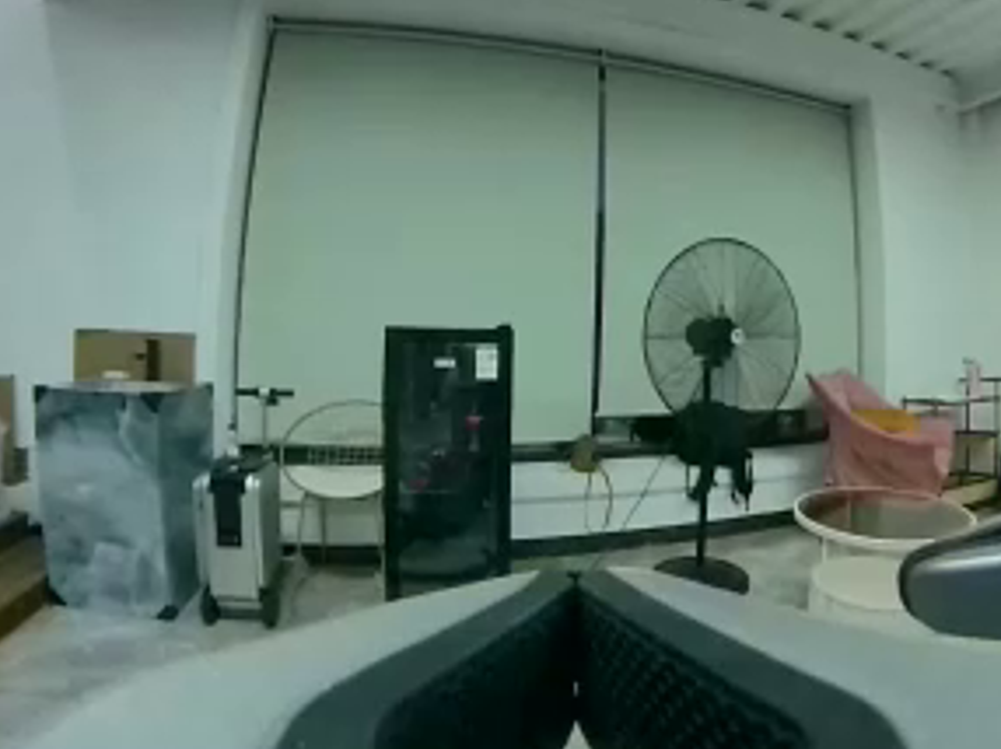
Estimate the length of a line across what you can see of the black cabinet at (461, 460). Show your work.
True size ≈ 38.1 cm
Opposite edges: (383, 460), (509, 460)
Size in the image = 509 - 383 = 126 px
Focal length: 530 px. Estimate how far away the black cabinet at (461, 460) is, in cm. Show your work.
Depth = focal length * true size / size in the image = 530 * 38.1 / 126 = 160.3 cm
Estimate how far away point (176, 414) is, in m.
1.647
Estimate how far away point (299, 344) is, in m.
2.351
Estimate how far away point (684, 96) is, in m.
2.977
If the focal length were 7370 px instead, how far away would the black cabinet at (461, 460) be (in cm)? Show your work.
Depth = focal length * true size / size in the image = 7370 * 38.1 / 126 = 2228.5 cm
